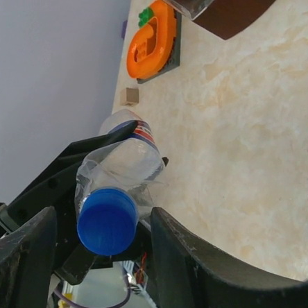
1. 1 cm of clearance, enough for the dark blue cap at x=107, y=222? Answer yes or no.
No.
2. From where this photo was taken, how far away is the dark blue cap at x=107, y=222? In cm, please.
14.8 cm.
